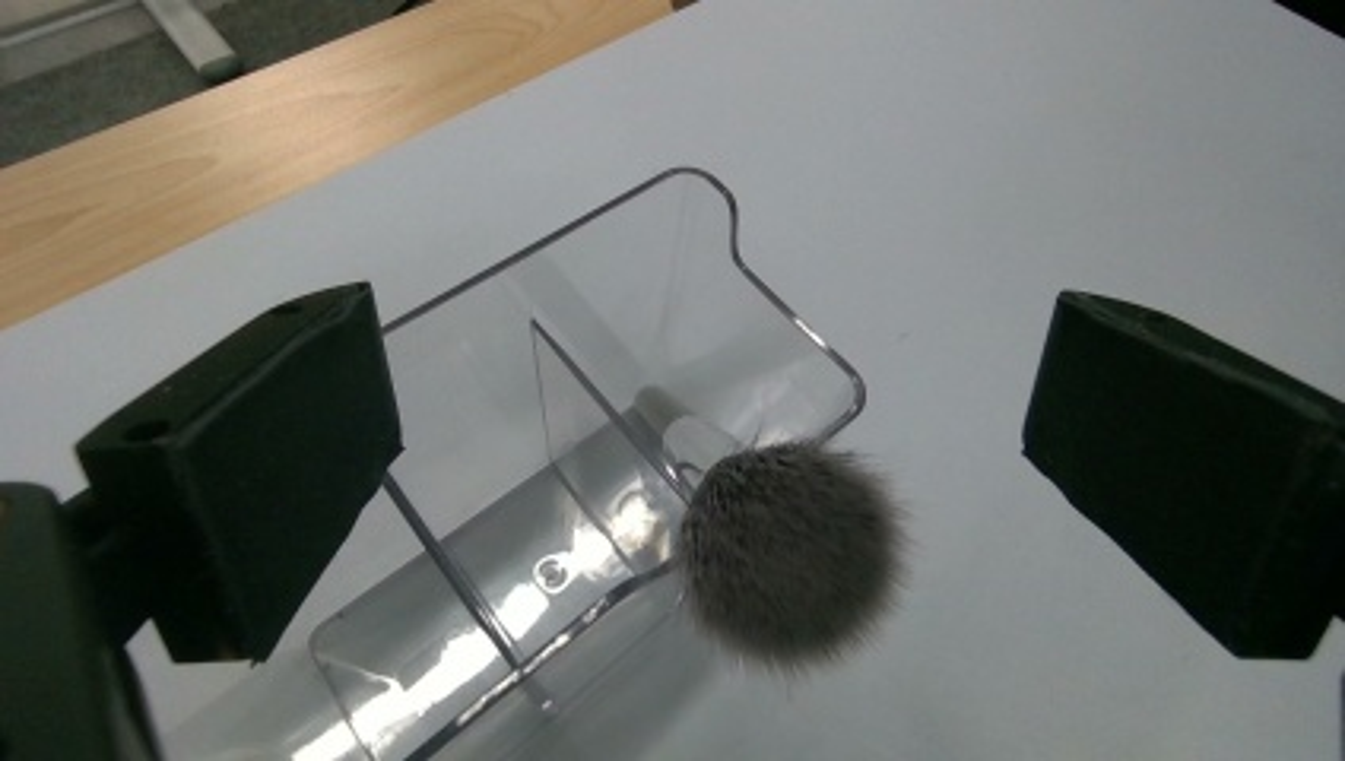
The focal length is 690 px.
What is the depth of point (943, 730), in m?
0.188
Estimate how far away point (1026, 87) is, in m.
0.332
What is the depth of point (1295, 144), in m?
0.331
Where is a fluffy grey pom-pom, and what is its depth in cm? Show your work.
Location: (791, 540)
Edge pixels: (772, 449), (815, 663)
Span in the image = √((815 − 772)² + (663 − 449)²) = 218 px
Physical span ≈ 2.6 cm
Depth = focal length × physical span / span in the image = 690 × 2.6 / 218 = 8.2 cm
